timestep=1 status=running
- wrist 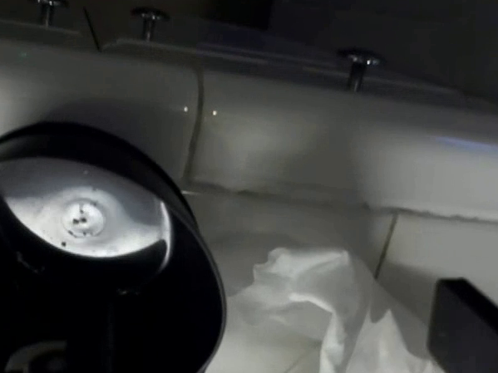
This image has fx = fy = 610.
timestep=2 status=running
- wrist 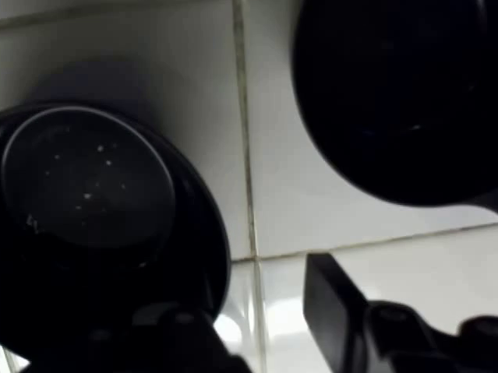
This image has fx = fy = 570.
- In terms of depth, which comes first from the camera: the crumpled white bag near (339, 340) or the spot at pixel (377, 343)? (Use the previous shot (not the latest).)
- The crumpled white bag near (339, 340) is closest.
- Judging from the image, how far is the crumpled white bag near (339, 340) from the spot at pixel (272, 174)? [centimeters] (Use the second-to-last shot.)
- ~6.9 centimetres
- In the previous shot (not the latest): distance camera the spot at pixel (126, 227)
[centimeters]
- It's about 22.2 centimetres away.
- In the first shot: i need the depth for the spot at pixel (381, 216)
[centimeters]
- 26.8 centimetres, roughly.
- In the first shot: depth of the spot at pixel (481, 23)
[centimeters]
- It's roughly 54.5 centimetres from the lens.
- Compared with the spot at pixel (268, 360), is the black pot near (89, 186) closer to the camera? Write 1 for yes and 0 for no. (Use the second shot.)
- 1
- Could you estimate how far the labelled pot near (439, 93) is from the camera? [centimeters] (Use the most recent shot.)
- Approximately 21.2 centimetres.
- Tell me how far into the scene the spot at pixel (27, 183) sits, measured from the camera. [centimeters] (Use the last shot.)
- I'd say 18.8 centimetres.
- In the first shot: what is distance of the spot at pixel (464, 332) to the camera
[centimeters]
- Approximately 15.1 centimetres.
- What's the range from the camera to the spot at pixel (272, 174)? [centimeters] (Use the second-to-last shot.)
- Depth: 24.7 centimetres.
